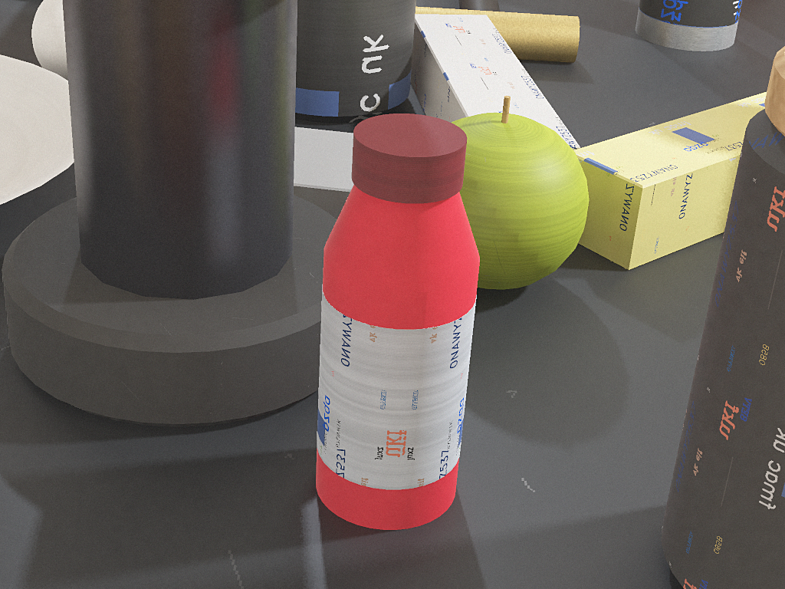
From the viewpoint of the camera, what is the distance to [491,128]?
1.547ft

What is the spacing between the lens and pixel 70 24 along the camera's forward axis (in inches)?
15.01

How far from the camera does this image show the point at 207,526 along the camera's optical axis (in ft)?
1.20

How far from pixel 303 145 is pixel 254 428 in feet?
0.60

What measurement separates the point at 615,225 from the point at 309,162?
5.23 inches

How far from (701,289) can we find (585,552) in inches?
7.00

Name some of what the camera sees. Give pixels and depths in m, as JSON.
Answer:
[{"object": "bottle", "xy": [396, 327], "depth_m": 0.334}]

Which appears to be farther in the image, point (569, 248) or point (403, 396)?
point (569, 248)

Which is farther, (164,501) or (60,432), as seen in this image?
(60,432)

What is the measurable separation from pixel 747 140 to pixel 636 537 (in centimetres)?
13.1

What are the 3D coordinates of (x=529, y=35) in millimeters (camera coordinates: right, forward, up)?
(80, 730, 151)

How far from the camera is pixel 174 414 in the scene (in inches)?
15.71

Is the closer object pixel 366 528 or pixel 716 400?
pixel 716 400

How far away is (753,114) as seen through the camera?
0.58 meters

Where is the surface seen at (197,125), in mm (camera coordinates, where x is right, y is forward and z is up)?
(-59, 380, 51)

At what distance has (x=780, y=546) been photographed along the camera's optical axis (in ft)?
1.03

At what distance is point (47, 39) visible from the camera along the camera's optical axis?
0.62 m

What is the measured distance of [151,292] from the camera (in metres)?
0.41
